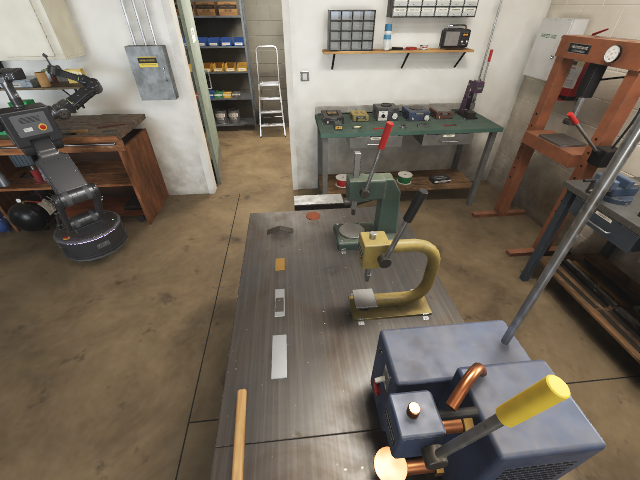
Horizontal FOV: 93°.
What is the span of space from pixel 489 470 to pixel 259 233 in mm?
1262

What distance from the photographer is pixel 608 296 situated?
2.06m

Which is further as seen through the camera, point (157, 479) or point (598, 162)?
point (598, 162)

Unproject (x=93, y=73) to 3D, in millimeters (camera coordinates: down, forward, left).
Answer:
(-1547, 2832, 2105)

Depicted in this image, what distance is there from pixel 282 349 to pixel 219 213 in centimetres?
258.6

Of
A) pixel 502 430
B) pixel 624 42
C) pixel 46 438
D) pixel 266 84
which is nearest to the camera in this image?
pixel 502 430

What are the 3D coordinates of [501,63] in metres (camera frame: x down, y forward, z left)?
(-1.809, 3.123, -1.860)

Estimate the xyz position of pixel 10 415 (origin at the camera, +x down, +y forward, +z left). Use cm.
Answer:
(97.5, 169.3, 171.9)

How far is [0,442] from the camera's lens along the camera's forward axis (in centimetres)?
158.9

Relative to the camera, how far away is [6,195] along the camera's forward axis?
294.8 centimetres

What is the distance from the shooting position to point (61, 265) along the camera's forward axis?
2.67 m

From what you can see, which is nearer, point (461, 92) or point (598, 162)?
point (598, 162)

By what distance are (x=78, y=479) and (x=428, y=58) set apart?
402.4 cm

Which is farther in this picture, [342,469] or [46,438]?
[46,438]

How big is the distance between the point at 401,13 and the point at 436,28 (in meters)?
0.47

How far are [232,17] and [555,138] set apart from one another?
4522 mm

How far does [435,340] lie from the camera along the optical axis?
0.76 meters

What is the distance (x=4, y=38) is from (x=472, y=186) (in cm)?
432.8

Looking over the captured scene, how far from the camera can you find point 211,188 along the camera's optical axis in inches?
143.11

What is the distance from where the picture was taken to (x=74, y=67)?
279.0 centimetres

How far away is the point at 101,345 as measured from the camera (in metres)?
2.04

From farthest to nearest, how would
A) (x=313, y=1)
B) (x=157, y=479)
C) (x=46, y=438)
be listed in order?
1. (x=313, y=1)
2. (x=46, y=438)
3. (x=157, y=479)

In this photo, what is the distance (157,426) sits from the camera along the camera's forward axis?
1.65 metres
